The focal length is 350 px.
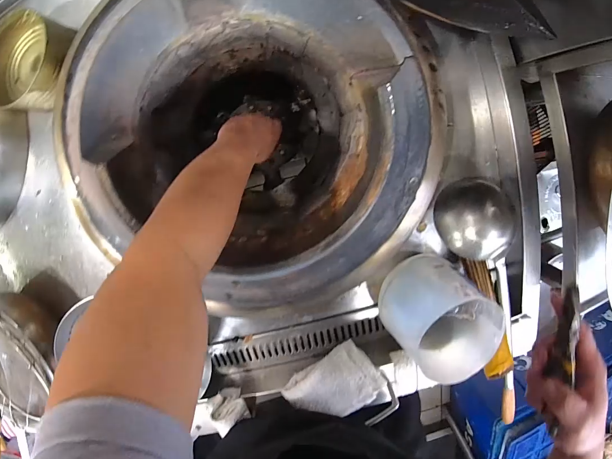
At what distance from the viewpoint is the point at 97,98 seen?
342 mm

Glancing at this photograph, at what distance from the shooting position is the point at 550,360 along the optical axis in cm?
23.7

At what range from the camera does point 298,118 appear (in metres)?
0.726

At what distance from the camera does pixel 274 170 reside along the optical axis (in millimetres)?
702

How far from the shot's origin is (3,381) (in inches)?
16.90

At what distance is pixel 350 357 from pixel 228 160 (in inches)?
13.78

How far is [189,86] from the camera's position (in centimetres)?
58.1

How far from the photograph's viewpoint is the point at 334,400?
1.622 ft

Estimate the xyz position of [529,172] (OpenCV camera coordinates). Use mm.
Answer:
(363, -97, 472)

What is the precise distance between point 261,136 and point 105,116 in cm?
21.0

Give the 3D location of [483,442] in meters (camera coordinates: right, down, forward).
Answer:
(0.748, 0.843, 1.079)

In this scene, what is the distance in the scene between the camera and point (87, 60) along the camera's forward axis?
318mm

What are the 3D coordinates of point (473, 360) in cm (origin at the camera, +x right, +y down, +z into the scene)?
(25.9, 19.4, 45.9)

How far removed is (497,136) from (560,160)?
12.4cm

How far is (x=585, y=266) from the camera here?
427 mm

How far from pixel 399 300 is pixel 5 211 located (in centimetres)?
69.8
